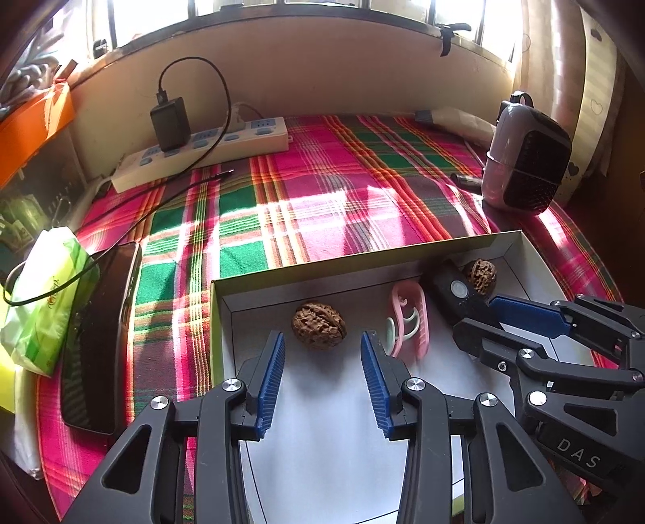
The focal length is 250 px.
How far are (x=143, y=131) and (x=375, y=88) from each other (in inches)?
16.35

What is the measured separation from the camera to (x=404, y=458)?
0.102 metres

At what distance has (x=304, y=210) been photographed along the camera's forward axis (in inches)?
8.38

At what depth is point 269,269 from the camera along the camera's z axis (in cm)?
13.0

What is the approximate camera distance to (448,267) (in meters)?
0.151

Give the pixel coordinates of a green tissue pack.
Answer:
[45,303]

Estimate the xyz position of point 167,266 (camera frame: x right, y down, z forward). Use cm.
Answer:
(-12.6, -0.6, 17.4)

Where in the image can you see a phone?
(100, 334)

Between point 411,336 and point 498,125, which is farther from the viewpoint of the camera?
point 498,125

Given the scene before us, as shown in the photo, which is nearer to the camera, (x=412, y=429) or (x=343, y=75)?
(x=412, y=429)

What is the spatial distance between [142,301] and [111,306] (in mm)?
29

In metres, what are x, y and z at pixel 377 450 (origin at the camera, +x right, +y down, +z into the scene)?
(0.029, 0.094, 0.106)

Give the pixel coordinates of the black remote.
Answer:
(455, 294)

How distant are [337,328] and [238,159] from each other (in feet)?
0.821

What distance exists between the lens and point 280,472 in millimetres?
97

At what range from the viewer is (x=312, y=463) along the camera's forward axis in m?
0.101

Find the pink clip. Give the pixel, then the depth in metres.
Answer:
(410,318), 0.138 metres

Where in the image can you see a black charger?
(172, 125)

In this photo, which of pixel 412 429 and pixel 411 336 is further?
pixel 411 336

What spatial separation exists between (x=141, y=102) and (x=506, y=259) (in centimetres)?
53.4

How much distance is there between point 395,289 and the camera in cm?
14.5

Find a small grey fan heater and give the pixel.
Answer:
(524, 161)

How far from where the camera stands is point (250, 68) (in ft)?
0.913
